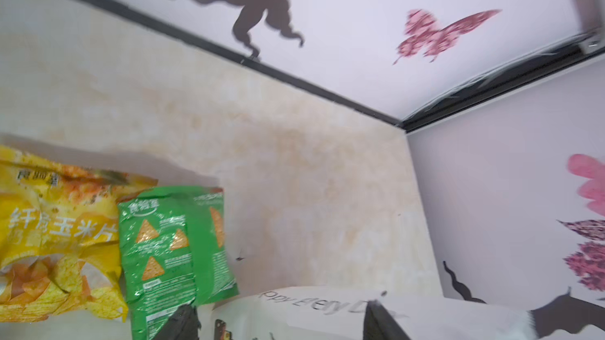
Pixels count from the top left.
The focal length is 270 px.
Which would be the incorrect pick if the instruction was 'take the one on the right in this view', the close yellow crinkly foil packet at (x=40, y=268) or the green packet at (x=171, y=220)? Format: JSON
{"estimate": "the close yellow crinkly foil packet"}
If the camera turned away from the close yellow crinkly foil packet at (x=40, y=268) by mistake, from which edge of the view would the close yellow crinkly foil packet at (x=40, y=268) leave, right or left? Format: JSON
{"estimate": "left"}
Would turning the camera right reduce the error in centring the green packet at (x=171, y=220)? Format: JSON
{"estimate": "no"}
